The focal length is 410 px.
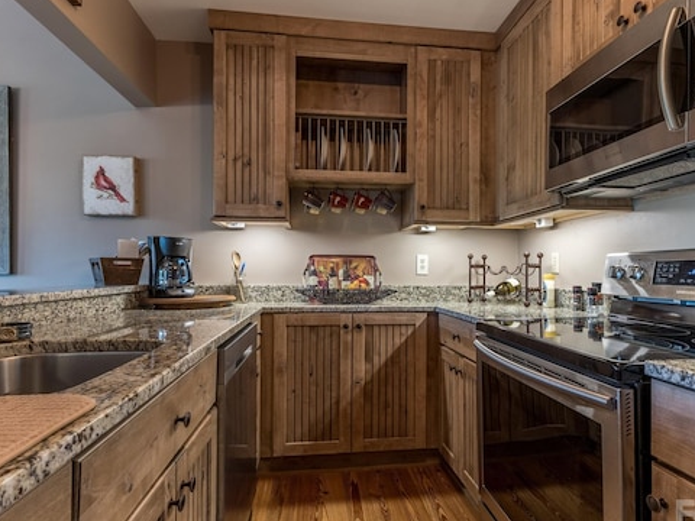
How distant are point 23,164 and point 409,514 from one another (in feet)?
9.24

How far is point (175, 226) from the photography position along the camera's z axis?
8.47 ft

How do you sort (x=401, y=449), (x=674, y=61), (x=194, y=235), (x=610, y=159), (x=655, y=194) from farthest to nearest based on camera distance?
(x=194, y=235)
(x=401, y=449)
(x=655, y=194)
(x=610, y=159)
(x=674, y=61)

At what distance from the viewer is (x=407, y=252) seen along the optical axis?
8.83ft

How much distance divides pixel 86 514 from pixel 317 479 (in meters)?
1.76

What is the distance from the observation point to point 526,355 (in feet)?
4.04

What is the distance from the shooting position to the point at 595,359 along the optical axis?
0.93 m

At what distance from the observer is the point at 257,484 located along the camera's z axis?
200cm

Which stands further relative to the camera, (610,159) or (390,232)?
(390,232)

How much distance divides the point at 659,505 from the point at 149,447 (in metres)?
1.01

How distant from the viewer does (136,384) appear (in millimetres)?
705

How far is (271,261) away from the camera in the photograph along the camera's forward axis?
8.60 ft

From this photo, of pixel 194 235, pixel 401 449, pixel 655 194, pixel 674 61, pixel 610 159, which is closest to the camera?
pixel 674 61

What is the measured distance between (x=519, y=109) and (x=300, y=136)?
1.21m

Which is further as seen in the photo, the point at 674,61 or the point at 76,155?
the point at 76,155

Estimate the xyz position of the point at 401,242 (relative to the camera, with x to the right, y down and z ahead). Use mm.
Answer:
(360, -116, 2696)

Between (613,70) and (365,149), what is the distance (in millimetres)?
1435

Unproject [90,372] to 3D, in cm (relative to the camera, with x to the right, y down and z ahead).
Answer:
(-68, 30, 110)

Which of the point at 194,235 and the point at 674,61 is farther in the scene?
the point at 194,235

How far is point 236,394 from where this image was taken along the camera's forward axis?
1.44m

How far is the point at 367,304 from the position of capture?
2341 mm

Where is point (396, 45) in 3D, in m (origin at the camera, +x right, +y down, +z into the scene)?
(0.28, -1.23, 2.41)

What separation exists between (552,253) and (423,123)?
3.46 feet
